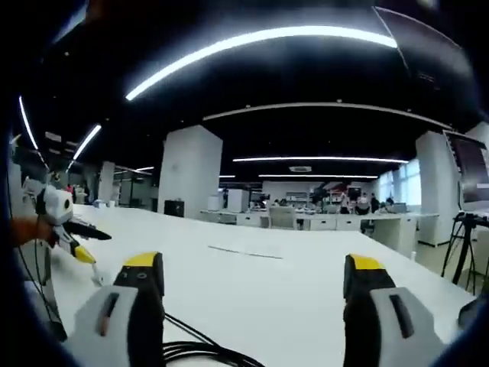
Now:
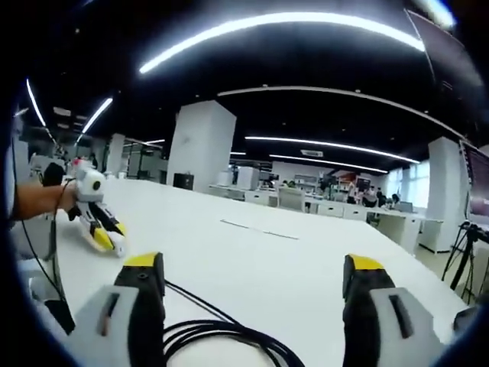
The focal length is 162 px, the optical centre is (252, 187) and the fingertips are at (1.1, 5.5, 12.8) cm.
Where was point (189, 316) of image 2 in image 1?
[172, 337]
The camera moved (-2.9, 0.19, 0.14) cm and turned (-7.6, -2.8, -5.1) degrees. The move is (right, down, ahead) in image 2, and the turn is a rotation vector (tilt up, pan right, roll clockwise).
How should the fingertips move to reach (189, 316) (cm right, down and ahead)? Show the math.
In image 1: (172, 337)
Lens distortion: too large to triangulate
Depth by eye ≈ 13.9 cm
Right of the camera ≈ -7.7 cm
Down from the camera ≈ 15.8 cm
From the fingertips = (right, down, depth) - fingertips = (-7.7, 15.8, 13.9) - (1.1, 5.5, 12.8) = (-8.8, 10.3, 1.1) cm
Would closing now pinch that exact spot? no
